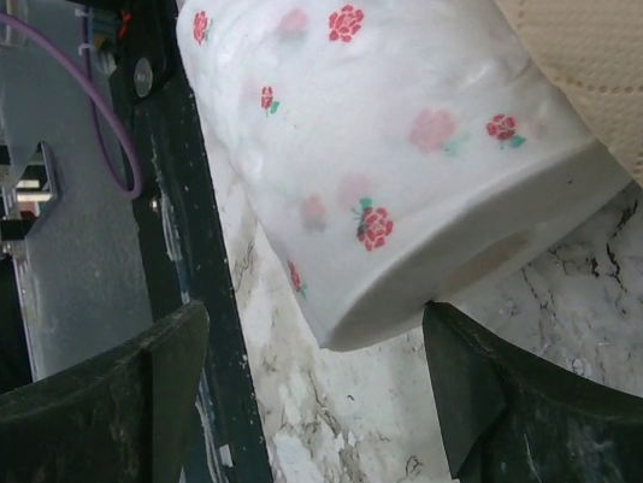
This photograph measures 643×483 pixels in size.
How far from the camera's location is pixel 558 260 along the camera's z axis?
0.174 m

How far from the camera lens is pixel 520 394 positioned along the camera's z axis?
76 mm

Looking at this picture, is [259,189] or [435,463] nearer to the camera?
[259,189]

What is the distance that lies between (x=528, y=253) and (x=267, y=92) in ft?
0.303

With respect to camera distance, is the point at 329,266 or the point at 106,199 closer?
the point at 329,266

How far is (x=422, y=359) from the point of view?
0.221m

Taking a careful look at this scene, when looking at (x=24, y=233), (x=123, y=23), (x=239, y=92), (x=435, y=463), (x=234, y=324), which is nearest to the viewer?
(x=239, y=92)

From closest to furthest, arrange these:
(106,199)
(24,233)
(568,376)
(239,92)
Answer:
(568,376), (239,92), (106,199), (24,233)

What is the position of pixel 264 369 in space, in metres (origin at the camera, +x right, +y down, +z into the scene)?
(-0.037, 0.084, 0.310)

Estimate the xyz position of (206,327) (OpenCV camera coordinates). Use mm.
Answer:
(-36, 27, 150)

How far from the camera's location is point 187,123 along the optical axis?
14.03 inches

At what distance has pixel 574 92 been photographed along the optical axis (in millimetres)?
75

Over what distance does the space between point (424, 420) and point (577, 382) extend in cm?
15.5

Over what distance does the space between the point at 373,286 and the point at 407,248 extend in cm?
1.2

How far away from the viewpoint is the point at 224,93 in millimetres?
132

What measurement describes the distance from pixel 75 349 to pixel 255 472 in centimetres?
36.0

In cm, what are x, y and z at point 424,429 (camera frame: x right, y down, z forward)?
(4.9, 9.0, 22.3)

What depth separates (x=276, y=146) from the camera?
0.118 metres

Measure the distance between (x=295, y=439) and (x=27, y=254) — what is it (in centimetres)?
59.1

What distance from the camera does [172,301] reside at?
1.274 feet

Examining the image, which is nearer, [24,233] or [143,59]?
[143,59]

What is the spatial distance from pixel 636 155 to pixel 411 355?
0.548ft

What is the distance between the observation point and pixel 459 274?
13.5 cm
